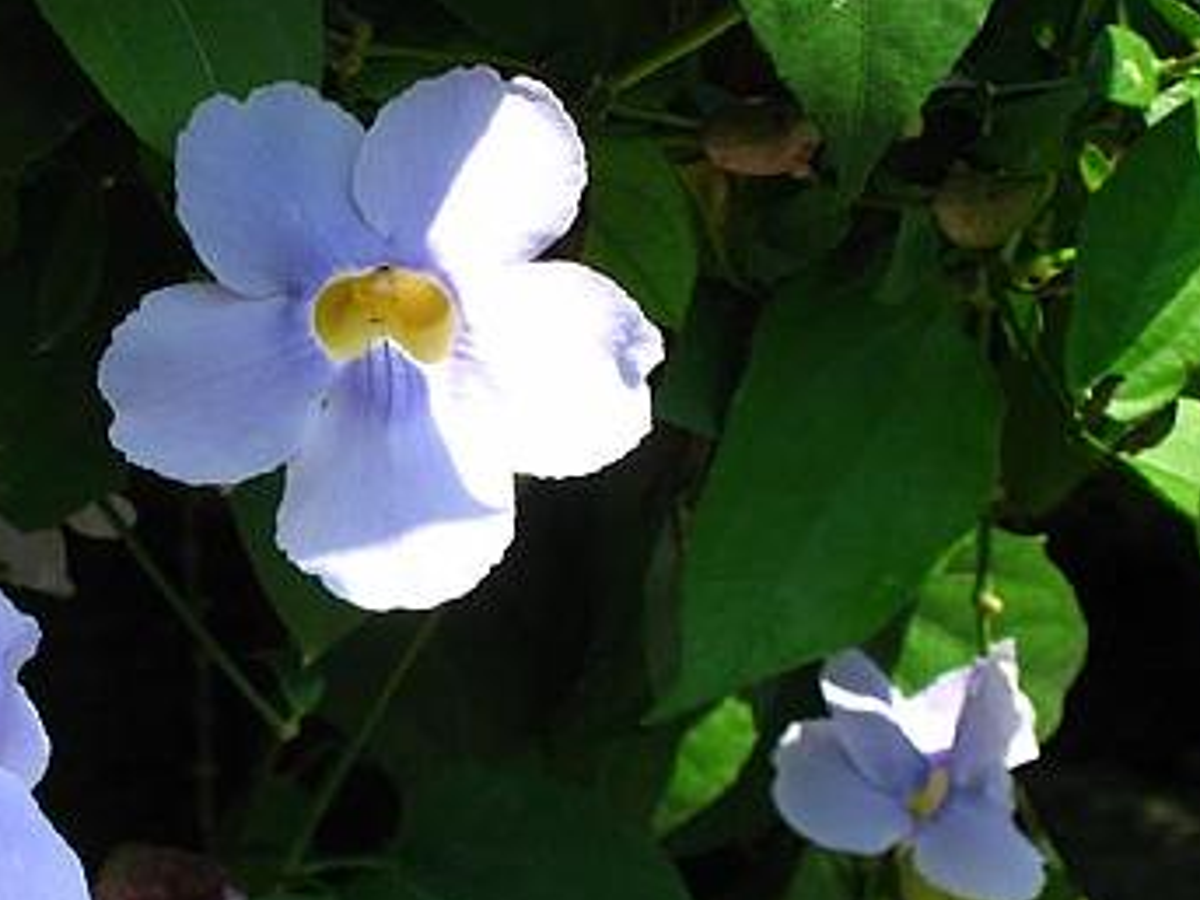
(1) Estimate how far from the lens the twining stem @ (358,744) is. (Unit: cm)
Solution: 80.4 centimeters
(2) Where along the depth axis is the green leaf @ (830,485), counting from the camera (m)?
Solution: 0.746 meters
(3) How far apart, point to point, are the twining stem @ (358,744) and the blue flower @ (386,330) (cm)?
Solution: 14.6 centimeters
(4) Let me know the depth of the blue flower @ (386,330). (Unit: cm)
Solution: 67.2 centimeters
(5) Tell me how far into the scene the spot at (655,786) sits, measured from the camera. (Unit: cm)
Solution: 84.1 centimeters
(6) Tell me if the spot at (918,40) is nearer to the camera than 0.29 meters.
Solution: no
